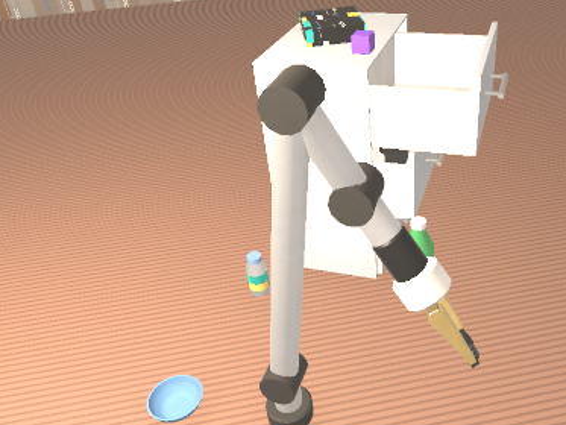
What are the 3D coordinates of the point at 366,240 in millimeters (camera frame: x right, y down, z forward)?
(176, 59, 1239)

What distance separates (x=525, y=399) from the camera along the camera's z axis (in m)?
0.987

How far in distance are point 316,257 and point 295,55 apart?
45.1 cm

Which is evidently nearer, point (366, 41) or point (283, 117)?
point (283, 117)

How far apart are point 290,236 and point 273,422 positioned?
39.4cm

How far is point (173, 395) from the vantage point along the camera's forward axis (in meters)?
1.103

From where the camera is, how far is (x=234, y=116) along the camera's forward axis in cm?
207.0

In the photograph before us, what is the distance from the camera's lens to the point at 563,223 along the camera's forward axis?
1359mm

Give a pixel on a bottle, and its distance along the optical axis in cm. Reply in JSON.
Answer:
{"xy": [257, 275], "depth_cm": 126.1}

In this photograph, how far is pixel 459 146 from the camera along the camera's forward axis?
1044 millimetres

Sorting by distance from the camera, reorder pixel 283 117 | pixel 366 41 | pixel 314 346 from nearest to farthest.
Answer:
1. pixel 283 117
2. pixel 366 41
3. pixel 314 346

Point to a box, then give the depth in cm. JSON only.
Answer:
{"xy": [330, 26], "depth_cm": 112.5}

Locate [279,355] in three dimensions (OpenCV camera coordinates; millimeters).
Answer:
(-3, 219, 918)

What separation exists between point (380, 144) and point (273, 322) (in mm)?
416

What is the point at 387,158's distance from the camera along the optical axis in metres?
1.312

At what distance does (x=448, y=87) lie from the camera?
1295 mm

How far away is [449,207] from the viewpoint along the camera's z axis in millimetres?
1474

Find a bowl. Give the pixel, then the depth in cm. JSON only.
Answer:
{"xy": [175, 398], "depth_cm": 109.9}

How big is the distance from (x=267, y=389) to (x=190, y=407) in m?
0.190

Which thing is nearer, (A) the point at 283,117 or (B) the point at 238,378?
(A) the point at 283,117
